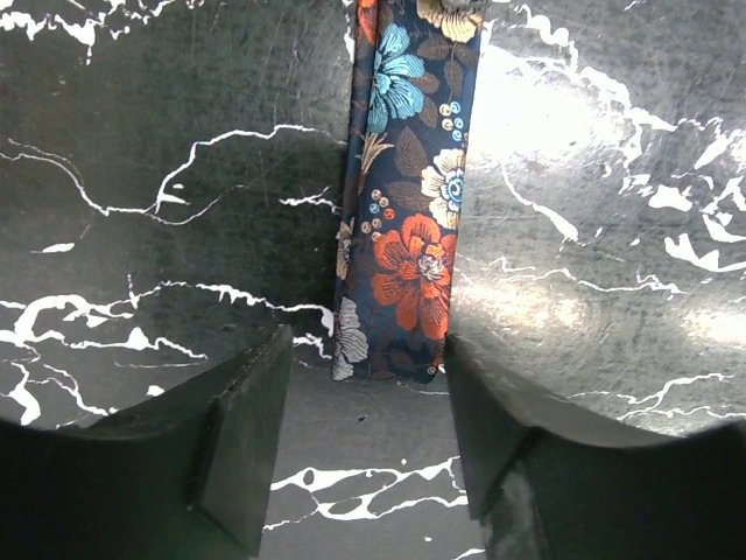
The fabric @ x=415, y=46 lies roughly 9 cm from the fingertips.
